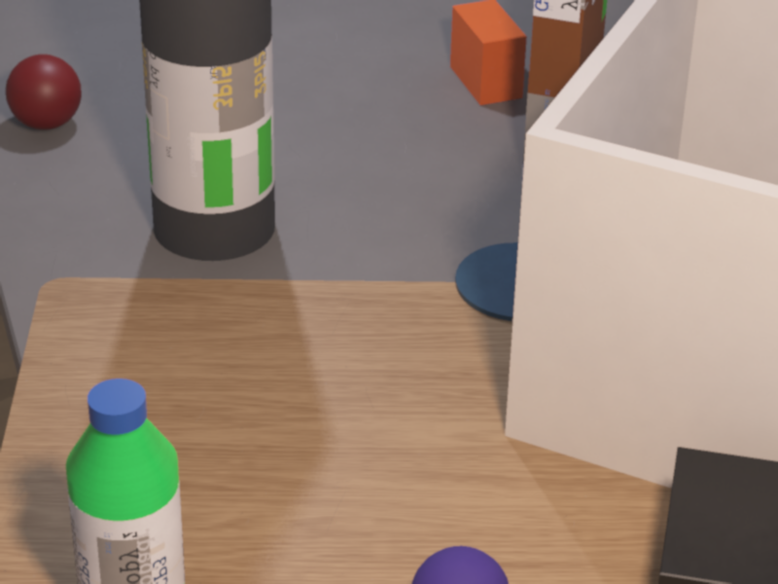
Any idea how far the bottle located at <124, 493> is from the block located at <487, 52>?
62.9 cm
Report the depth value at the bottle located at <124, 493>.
100.8 cm
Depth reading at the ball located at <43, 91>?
146.7 cm
